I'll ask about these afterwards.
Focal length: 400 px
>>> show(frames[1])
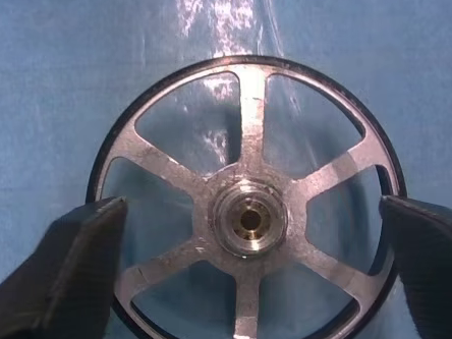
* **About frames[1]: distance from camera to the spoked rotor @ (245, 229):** 99 mm.
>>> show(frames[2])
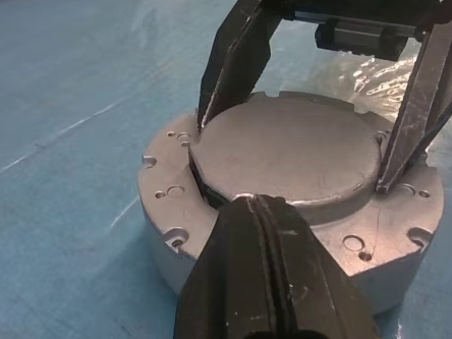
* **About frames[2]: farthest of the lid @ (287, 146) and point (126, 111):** Point (126, 111).
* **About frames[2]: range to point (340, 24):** 163 mm.
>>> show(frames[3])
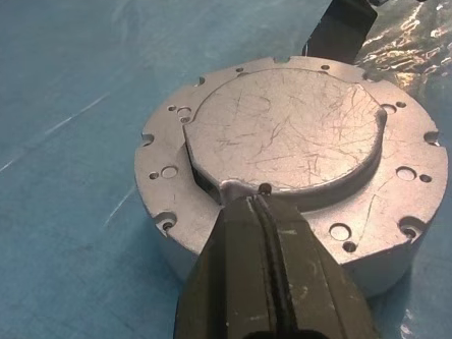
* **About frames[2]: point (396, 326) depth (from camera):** 136 mm.
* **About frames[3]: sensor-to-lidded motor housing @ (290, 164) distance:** 119 mm.
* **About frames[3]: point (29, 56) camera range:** 323 mm.
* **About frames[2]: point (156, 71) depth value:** 303 mm.
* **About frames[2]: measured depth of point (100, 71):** 309 mm.
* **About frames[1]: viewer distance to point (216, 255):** 99 mm.
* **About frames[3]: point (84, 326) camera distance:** 138 mm.
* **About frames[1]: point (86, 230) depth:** 76 mm.
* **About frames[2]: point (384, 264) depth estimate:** 103 mm.
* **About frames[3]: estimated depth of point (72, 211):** 182 mm.
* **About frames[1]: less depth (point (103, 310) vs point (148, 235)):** Point (103, 310).
